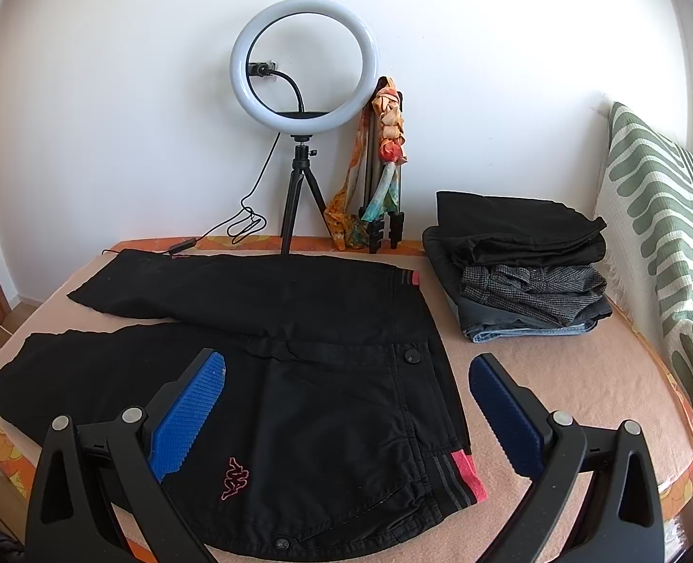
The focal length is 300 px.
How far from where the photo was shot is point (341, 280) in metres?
0.442

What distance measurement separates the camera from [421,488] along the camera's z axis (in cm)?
17.1

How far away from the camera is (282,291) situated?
0.414m

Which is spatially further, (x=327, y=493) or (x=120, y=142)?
(x=120, y=142)

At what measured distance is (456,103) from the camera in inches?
18.70

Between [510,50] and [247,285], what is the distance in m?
0.683

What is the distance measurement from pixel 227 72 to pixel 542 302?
67.3cm

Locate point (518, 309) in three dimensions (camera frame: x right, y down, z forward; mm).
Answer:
(204, 34, 308)

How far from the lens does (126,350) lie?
0.928ft

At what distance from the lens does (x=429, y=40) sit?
0.412 m

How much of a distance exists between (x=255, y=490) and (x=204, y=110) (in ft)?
2.138

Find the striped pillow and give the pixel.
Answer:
(664, 234)

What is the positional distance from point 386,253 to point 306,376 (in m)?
0.345

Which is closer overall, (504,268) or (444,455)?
(444,455)

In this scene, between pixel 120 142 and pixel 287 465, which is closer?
pixel 287 465

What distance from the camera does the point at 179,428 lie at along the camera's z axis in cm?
7.0

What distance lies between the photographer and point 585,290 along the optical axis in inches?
12.04

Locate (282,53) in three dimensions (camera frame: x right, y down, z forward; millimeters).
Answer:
(-122, -437, 438)
